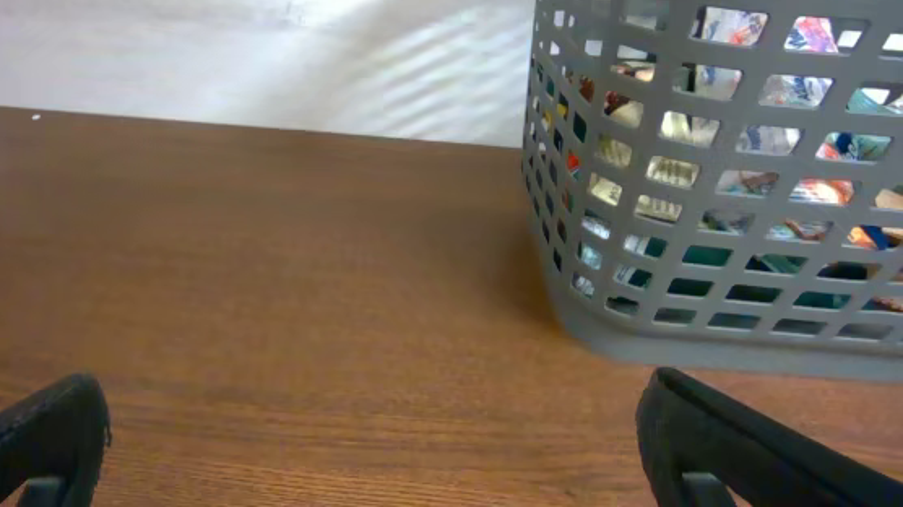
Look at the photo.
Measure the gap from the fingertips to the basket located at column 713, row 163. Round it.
approx 0.21 metres

